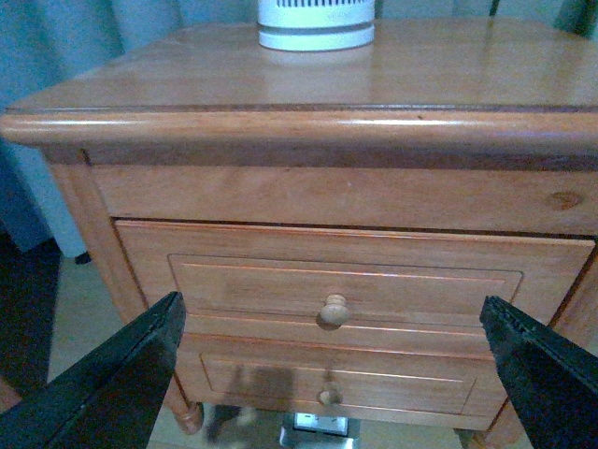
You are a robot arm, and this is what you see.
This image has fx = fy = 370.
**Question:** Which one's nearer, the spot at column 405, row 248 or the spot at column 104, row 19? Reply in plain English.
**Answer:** Weighing the spot at column 405, row 248 against the spot at column 104, row 19 for camera distance, the nearer is the spot at column 405, row 248.

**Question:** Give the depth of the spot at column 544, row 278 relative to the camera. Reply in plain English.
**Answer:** The z-distance from the camera to the spot at column 544, row 278 is 12 inches.

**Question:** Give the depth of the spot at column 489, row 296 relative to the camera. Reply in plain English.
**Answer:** The spot at column 489, row 296 lies at roughly 12 inches from the camera.

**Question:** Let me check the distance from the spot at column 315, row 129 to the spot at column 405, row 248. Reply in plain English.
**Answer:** A string stretched from the spot at column 315, row 129 to the spot at column 405, row 248 would measure 5 inches.

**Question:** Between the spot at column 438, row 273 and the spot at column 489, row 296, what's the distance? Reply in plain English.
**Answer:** The distance of the spot at column 438, row 273 from the spot at column 489, row 296 is about 2 inches.

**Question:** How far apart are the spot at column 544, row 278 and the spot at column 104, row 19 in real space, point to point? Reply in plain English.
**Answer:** The estimated distance from the spot at column 104, row 19 to the spot at column 544, row 278 is 27 inches.

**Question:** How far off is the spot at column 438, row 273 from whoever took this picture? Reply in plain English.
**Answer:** The photo places the spot at column 438, row 273 at a depth of 12 inches.

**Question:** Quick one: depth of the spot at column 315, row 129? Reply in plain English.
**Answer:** Relative to the camera, the spot at column 315, row 129 sits at a depth of 9 inches.

